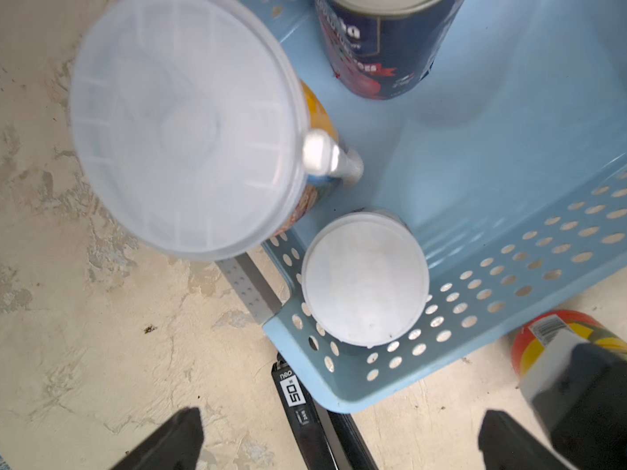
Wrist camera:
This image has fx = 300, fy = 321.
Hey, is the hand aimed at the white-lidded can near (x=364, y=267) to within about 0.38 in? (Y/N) N
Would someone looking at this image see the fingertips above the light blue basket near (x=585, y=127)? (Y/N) N
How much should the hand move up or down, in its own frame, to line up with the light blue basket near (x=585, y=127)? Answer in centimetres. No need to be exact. up by 7 cm
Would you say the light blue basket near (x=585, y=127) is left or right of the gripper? right
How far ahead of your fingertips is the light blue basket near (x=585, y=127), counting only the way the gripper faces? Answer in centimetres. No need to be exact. 14 cm
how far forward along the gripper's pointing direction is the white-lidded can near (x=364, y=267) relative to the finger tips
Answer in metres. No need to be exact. 0.07 m
